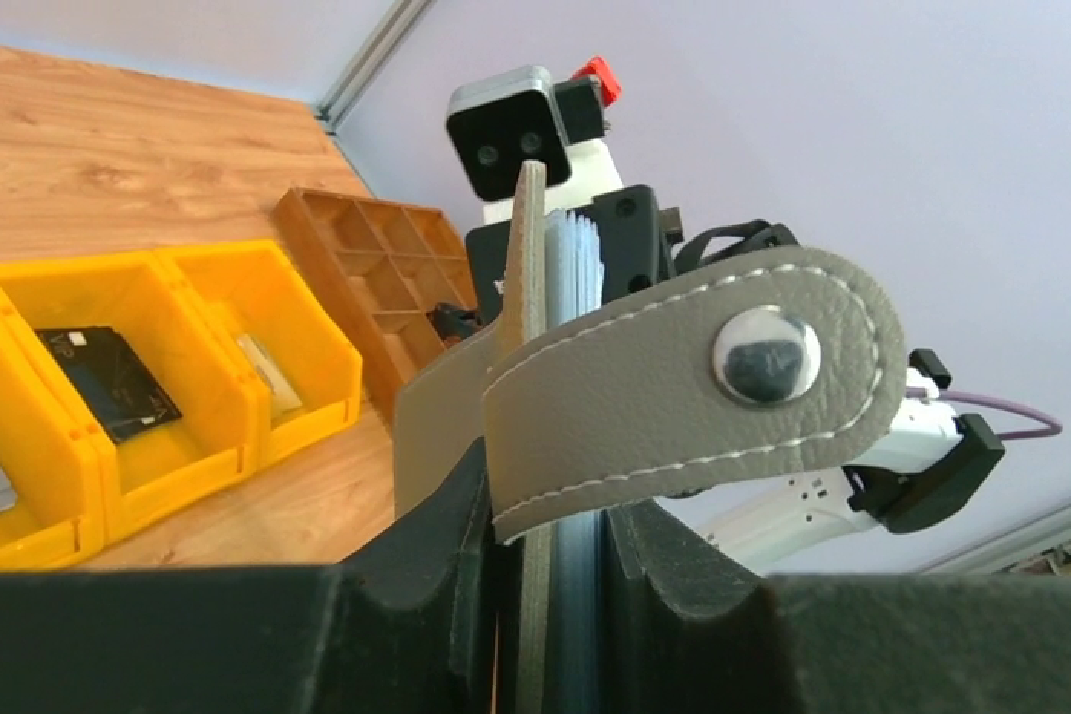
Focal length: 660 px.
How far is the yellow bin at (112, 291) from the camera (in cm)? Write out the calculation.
Physical span ≈ 18.1 cm
Edge pixels: (76, 260), (198, 498)
Span in pixels = sqrt((198 - 76)^2 + (498 - 260)^2) = 267 px
Distance from the camera = focal length * physical span / span in pixels = 660 * 18.1 / 267 = 44.7 cm
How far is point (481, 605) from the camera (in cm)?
8.5
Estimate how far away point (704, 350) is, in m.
0.08
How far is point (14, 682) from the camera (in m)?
0.03
